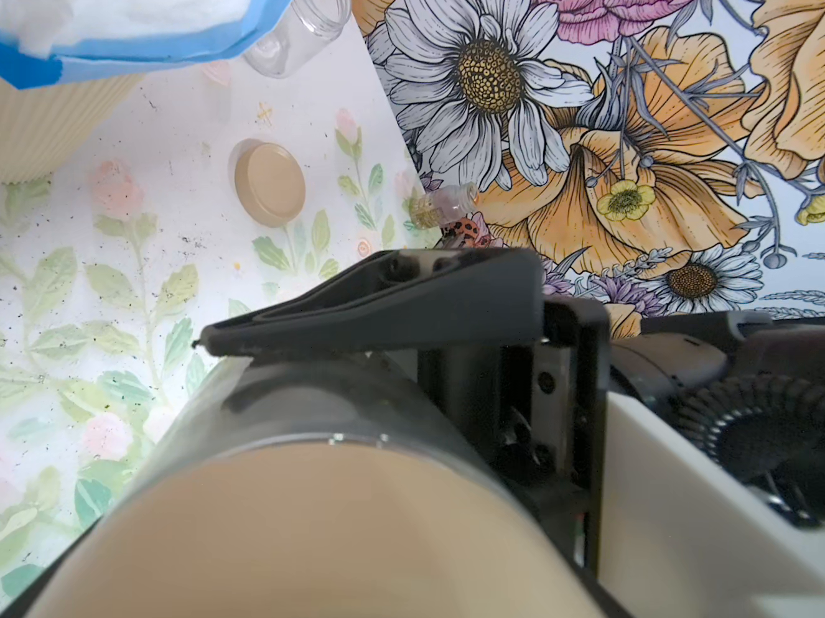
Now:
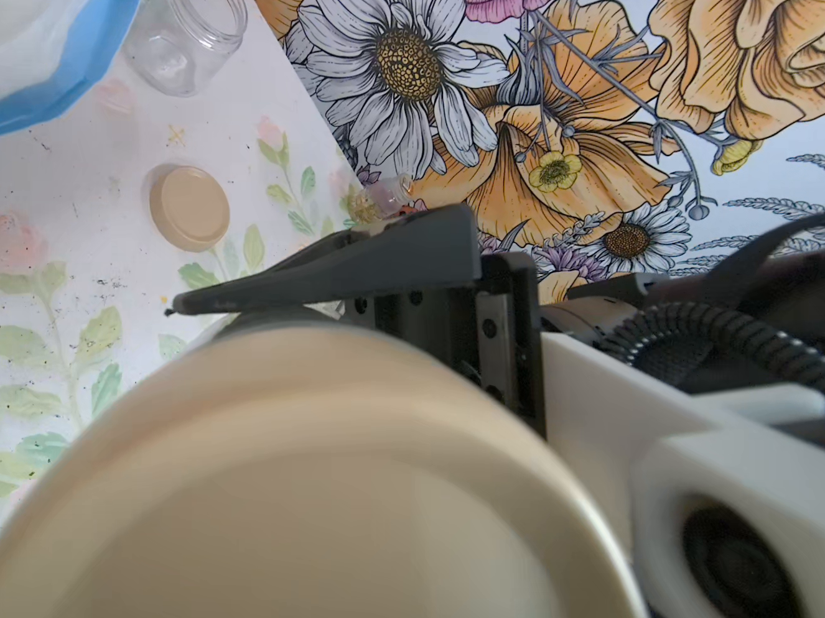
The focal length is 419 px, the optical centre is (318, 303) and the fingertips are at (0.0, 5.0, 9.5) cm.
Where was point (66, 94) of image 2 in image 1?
[242, 38]
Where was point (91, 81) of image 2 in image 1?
[260, 32]
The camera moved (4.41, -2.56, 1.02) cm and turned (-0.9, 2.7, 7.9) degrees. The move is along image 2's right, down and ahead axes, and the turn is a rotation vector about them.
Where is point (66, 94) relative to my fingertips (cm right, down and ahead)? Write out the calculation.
Match in image 1: (242, 38)
Lens distortion: small
Without the rotation = (242, 38) rotated by (0.9, -2.7, -7.9) degrees = (183, 40)
Parallax in x = 183 - 66 = 117 px
Pixels from centre = 183 - 318 = -135 px
Depth = (focal length · move right - pixels from centre · move ahead) / parallax = (419 · 4.41 - (-135) · 1.02) / 117 = (1847.79 - (-137.7)) / 117 = 1985.49 / 117 = 17.0 cm
Right of the camera ≈ -10.2 cm
Down from the camera ≈ -8.0 cm
Offset = (right, down, depth) - fingertips = (-10.2, -8.0, 17.0) - (0.0, 5.0, 9.5) = (-10.2, -13.0, 7.5) cm
Would closing now pinch that exact spot? no
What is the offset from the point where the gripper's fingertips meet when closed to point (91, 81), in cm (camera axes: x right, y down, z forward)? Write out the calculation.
Match in image 1: (260, 32)
Lens distortion: small
Without the rotation = (260, 32) rotated by (0.9, -2.7, -7.9) degrees = (201, 32)
Parallax in x = 201 - 91 = 110 px
Pixels from centre = 201 - 318 = -117 px
Depth = (focal length · move right - pixels from centre · move ahead) / parallax = (419 · 4.41 - (-117) · 1.02) / 110 = (1847.79 - (-119.34)) / 110 = 1967.13 / 110 = 17.9 cm
Right of the camera ≈ -9.7 cm
Down from the camera ≈ -8.9 cm
Offset = (right, down, depth) - fingertips = (-9.7, -8.9, 17.9) - (0.0, 5.0, 9.5) = (-9.7, -13.9, 8.4) cm
Would closing now pinch that exact spot? no
